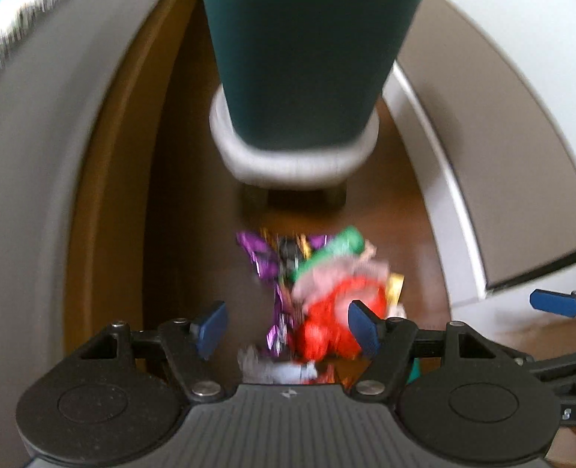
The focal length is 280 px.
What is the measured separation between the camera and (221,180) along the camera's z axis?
532 millimetres

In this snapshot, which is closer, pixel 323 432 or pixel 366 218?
pixel 323 432

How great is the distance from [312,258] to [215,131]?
23.8 cm

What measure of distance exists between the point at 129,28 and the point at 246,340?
0.538 metres

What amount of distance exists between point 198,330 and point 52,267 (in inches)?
6.89

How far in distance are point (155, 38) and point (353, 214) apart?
48.9 centimetres

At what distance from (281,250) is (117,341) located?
37.9 cm

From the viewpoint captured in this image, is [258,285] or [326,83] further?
[258,285]

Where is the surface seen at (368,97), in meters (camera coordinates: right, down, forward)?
(0.092, -0.157, 0.286)

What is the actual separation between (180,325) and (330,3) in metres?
0.236

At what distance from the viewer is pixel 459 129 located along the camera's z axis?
0.398 meters

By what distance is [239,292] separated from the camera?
1.536ft

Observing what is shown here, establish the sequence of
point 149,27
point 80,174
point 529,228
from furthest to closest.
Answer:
point 149,27 → point 529,228 → point 80,174

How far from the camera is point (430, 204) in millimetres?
517

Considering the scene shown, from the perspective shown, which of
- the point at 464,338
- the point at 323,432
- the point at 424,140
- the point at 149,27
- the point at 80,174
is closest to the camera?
the point at 323,432

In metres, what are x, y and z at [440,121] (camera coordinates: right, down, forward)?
(0.293, -0.220, 0.454)

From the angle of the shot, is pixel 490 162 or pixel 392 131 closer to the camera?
pixel 490 162

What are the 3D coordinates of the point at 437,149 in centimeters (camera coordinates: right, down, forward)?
(28.7, -16.5, 47.0)

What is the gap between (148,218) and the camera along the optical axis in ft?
1.633

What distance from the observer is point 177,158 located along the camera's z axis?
1.778 feet

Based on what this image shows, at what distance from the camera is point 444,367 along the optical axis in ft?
0.203

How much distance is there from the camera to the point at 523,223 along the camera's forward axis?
0.278m

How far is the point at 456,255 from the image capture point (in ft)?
1.430
